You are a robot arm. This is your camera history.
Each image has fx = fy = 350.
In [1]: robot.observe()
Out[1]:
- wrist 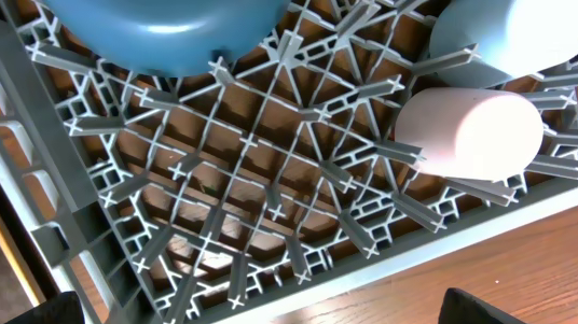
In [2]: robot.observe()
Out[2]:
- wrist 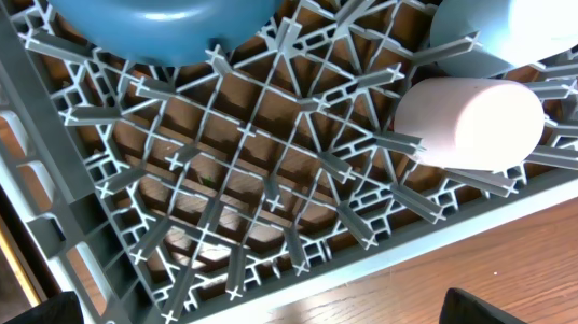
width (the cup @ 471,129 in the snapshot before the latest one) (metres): 0.060
